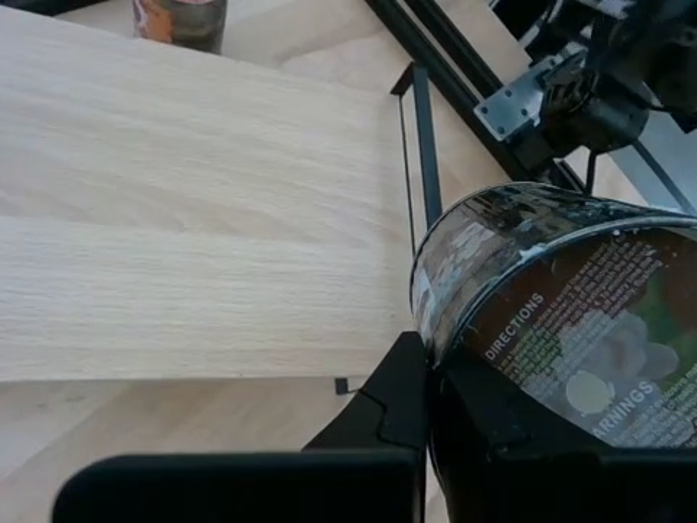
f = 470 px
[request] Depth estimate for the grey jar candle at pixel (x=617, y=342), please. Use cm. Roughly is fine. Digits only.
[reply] 11
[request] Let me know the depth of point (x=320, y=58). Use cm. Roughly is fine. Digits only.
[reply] 51
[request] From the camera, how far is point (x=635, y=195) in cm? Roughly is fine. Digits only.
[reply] 62
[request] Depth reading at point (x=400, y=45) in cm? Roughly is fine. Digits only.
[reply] 56
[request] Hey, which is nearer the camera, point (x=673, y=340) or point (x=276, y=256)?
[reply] point (x=673, y=340)
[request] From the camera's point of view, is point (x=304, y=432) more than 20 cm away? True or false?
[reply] true
